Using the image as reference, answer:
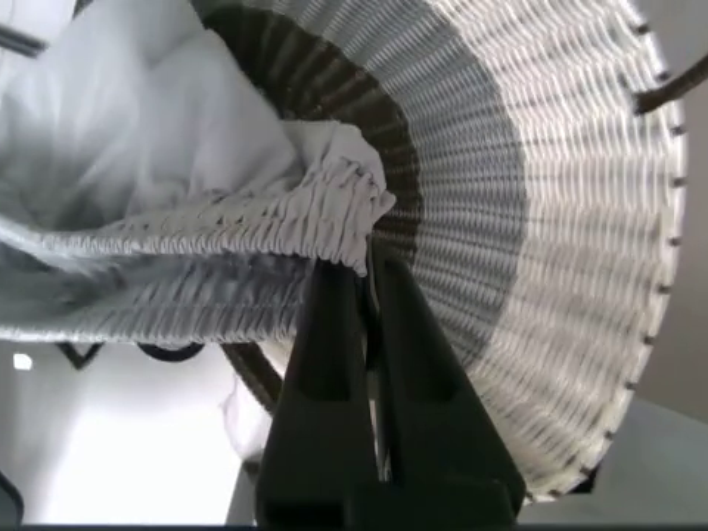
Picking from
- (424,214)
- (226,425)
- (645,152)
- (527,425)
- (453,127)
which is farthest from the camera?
(226,425)

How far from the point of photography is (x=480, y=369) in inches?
19.84

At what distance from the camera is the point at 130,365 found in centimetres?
62.3

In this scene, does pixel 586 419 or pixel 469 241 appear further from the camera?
pixel 469 241

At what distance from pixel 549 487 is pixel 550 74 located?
12.78 inches

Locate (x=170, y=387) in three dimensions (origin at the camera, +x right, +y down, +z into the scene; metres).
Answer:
(-0.259, 0.172, 0.655)

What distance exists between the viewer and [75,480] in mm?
611

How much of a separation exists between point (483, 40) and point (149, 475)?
0.681 meters

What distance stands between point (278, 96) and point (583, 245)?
0.406m

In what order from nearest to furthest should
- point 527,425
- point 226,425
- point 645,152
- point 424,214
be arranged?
point 645,152 → point 527,425 → point 424,214 → point 226,425

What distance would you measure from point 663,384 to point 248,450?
0.686 meters

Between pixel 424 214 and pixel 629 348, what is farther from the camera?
pixel 424 214

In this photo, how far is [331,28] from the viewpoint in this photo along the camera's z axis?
1.626ft

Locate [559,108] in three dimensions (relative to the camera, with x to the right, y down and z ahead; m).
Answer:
(0.169, -0.130, 0.406)

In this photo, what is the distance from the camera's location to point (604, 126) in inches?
15.19

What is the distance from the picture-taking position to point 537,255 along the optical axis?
478 millimetres

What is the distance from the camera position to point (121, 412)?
0.626m

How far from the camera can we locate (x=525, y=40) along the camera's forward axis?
0.379m

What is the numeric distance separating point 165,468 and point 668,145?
70.1 centimetres

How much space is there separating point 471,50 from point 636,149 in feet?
0.515

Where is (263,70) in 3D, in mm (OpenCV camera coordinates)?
(-112, -240, 578)

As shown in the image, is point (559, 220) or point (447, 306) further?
point (447, 306)

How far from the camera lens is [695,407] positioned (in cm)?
78.5
